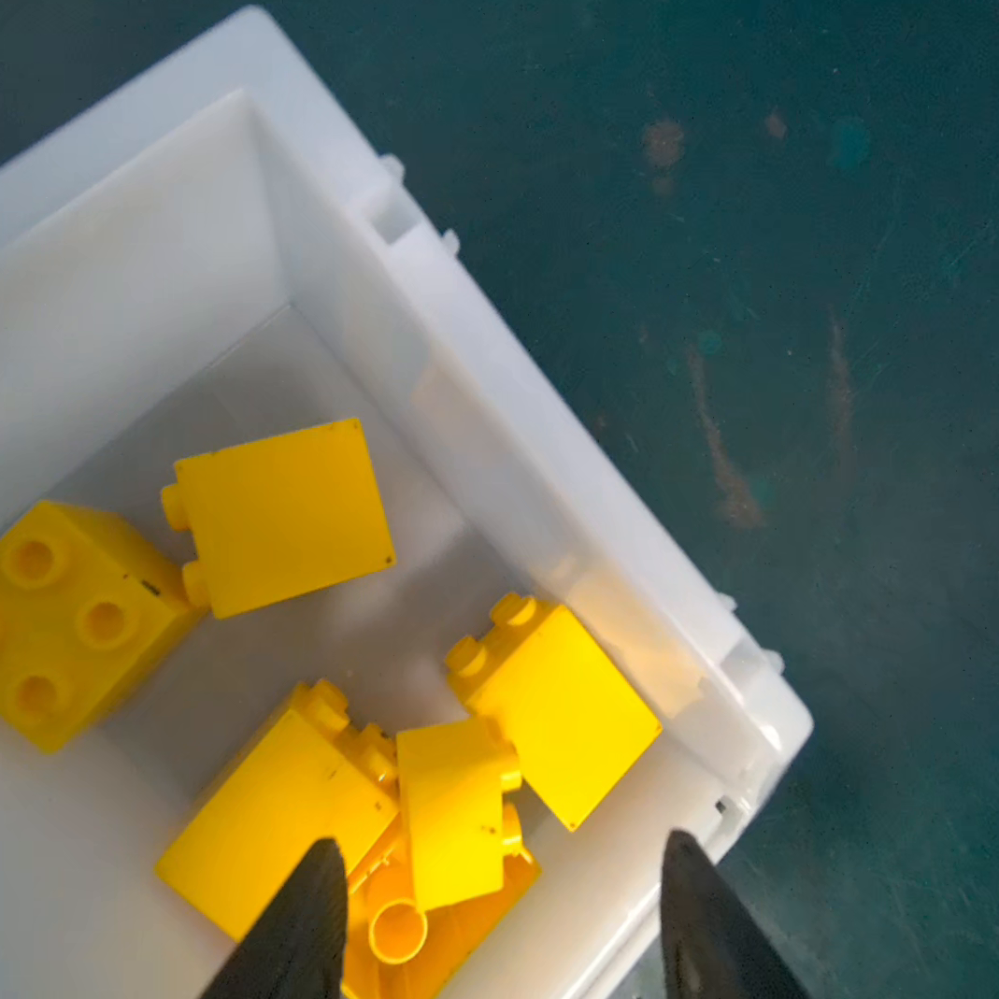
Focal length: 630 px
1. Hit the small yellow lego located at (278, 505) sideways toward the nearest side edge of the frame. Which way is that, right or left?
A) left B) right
A)
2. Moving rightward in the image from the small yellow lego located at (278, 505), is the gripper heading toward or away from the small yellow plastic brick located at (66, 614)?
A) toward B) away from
B)
